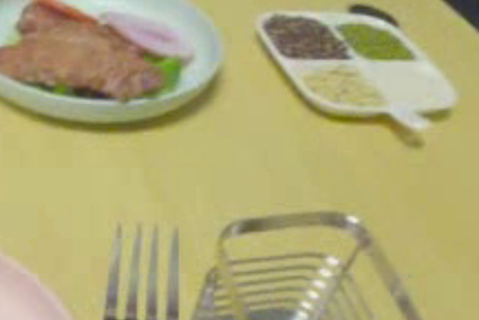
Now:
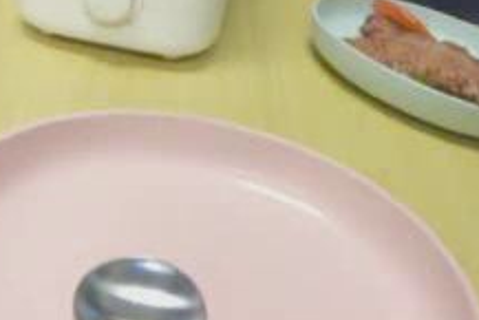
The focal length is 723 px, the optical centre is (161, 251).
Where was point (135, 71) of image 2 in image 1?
out of view
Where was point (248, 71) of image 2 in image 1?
out of view
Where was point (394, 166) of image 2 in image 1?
[43, 187]
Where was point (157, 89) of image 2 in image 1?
out of view
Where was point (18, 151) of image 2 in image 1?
out of view
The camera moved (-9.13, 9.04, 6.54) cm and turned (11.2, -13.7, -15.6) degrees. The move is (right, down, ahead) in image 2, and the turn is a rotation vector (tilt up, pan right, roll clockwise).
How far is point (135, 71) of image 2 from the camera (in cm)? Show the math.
Same point in image 1: out of view, so can't triangulate
Depth ≈ 40.2 cm
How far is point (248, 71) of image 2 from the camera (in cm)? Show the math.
Same point in image 1: out of view, so can't triangulate
Depth ≈ 43.8 cm
